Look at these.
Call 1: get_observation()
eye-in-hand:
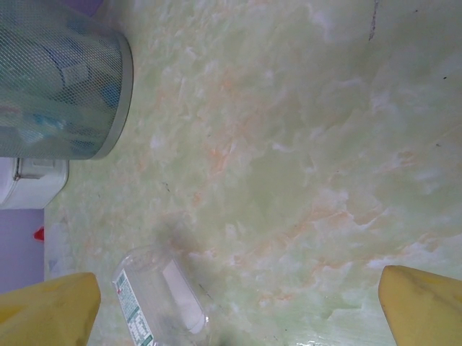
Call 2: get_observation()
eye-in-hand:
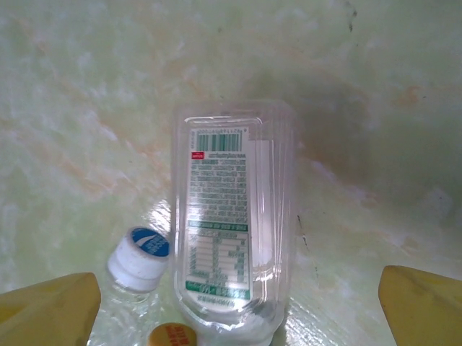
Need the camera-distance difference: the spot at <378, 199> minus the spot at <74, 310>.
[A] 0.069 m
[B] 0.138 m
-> [A]
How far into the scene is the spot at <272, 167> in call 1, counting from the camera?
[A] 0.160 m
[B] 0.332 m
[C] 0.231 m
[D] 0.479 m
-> [C]
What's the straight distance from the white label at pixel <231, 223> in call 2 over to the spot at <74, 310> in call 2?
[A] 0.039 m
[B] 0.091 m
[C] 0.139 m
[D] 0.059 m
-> [D]
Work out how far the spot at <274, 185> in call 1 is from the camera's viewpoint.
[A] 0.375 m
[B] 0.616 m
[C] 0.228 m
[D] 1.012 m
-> [C]
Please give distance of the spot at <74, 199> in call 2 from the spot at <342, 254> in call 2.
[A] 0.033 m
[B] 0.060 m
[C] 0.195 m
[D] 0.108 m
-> [C]
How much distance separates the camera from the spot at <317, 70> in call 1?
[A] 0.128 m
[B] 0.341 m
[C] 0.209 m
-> [C]
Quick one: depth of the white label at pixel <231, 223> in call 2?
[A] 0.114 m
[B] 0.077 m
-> [A]
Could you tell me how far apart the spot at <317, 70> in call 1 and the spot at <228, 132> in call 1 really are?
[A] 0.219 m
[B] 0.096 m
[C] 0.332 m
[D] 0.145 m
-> [B]
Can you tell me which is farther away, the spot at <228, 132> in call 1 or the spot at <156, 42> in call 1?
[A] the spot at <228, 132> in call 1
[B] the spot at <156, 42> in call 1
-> [B]
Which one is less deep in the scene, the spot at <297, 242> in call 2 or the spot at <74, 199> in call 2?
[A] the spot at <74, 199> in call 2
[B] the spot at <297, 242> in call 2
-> [B]
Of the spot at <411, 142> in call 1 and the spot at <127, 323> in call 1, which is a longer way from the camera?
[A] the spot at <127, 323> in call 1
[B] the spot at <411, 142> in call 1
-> [A]
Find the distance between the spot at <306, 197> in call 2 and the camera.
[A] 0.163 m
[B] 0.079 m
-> [A]
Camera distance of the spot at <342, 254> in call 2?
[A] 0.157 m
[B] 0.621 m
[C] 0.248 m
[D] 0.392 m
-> [A]
